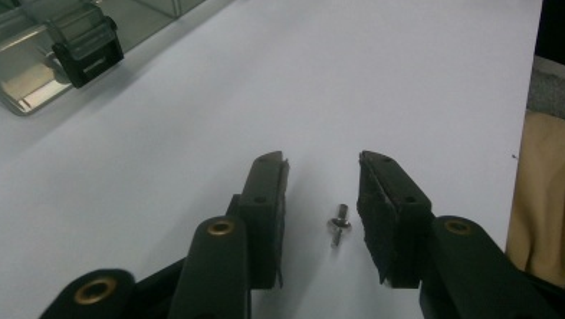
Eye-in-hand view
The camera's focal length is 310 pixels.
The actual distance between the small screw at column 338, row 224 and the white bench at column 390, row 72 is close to 10 centimeters.
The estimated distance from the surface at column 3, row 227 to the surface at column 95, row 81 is 7 centimeters.
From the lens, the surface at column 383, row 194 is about 8 centimeters away.
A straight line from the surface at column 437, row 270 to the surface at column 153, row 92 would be 14 centimeters long.
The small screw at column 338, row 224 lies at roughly 12 centimeters from the camera.
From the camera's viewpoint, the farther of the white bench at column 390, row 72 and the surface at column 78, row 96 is the white bench at column 390, row 72.
